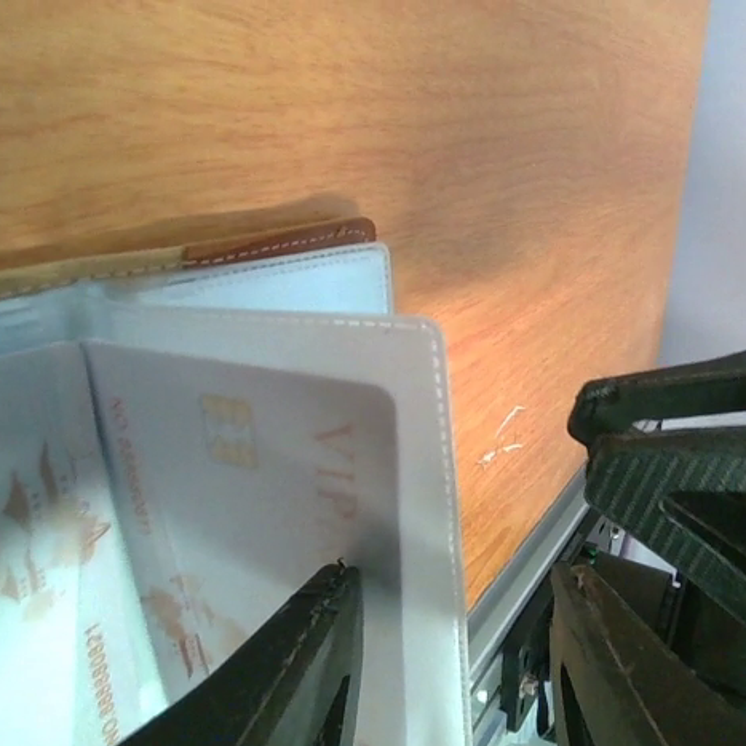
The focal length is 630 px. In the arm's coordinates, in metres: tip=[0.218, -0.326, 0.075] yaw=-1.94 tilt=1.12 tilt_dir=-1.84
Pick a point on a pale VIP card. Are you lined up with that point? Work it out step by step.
Pale VIP card: pixel (251, 480)
Going straight down, the gripper lands at: (457, 600)
Offset right in the image ≈ -0.011 m
Offset up in the image ≈ 0.019 m
Image right, in the arm's axes = (cos(yaw), sin(yaw)) = (cos(-1.94), sin(-1.94)) = (-0.361, -0.933)
Image up, in the arm's axes = (-sin(yaw), cos(yaw)) = (0.933, -0.361)
Move = offset right * image right + offset up * image up = -0.011 * (-0.361, -0.933) + 0.019 * (0.933, -0.361) = (0.022, 0.003) m
New position = tip + move = (0.218, -0.326) + (0.022, 0.003) = (0.240, -0.323) m
Length of the move = sqrt(0.022^2 + 0.003^2) = 0.022 m
Lined up (within 0.02 m)? 0.022 >= 0.02, so no
